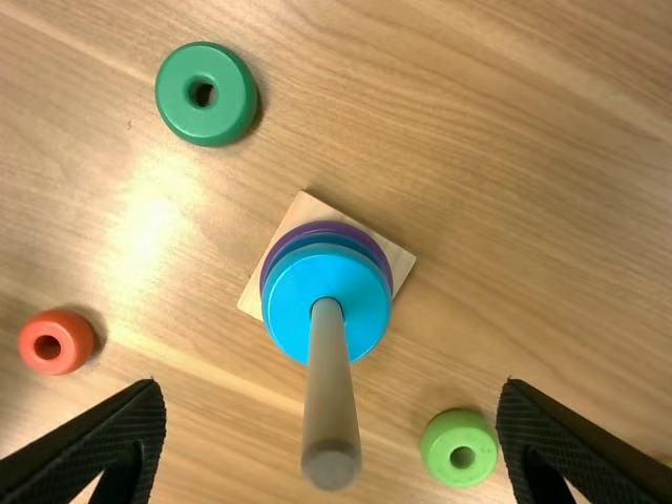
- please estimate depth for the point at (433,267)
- 272 millimeters
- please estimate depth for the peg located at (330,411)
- 103 millimeters
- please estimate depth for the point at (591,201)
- 264 millimeters
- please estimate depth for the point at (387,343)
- 282 millimeters
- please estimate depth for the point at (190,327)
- 278 millimeters
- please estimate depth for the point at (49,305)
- 274 millimeters
